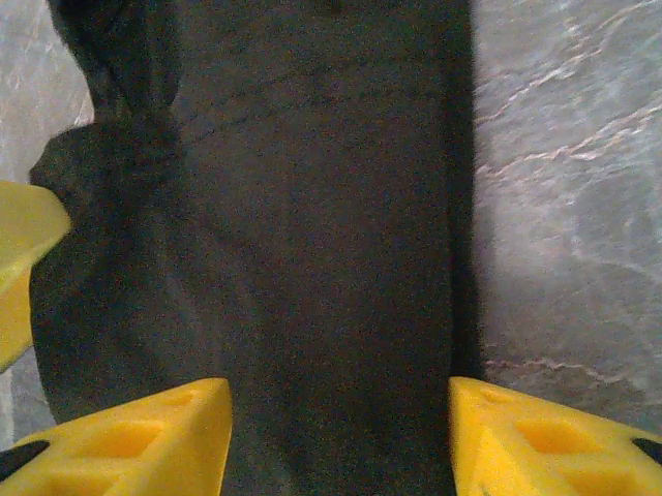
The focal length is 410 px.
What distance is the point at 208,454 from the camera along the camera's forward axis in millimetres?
78

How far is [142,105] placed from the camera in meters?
0.17

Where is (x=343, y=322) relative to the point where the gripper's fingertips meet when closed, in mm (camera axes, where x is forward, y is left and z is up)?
(24, -2, 13)

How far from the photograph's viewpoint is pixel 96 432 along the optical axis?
6.7 centimetres

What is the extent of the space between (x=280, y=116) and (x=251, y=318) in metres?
0.07

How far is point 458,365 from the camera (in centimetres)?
10.9

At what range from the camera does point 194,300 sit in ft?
0.51

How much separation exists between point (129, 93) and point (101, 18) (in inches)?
1.35

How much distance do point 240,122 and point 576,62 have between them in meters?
0.10

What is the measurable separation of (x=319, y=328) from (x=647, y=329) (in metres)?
0.08

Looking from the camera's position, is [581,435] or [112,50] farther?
[112,50]

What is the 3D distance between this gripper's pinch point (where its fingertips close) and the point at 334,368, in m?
0.03

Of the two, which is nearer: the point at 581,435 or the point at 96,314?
the point at 581,435

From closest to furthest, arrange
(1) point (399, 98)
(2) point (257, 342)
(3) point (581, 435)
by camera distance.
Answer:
(3) point (581, 435)
(1) point (399, 98)
(2) point (257, 342)

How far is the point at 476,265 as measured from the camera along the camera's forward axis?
104 mm

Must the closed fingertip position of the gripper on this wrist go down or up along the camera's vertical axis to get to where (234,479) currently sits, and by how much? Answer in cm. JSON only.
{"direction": "down", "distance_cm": 4.6}

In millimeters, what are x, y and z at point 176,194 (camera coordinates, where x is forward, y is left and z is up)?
(162, 64, 20)

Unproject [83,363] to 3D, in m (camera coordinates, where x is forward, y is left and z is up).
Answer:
(0.168, 0.105, -0.050)

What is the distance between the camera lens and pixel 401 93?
0.353 ft

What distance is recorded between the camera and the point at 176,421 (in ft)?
0.23

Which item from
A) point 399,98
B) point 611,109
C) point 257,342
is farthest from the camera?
point 257,342

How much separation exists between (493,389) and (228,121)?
0.384 ft

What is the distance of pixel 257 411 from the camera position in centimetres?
13.4

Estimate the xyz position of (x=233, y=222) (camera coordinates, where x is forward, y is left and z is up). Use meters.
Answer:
(0.142, 0.036, 0.008)

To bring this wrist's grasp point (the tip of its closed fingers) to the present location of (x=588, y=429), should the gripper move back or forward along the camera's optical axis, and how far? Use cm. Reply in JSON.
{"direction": "back", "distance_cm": 2.7}

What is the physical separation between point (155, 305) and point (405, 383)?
110 mm

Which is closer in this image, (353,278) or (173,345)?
(353,278)
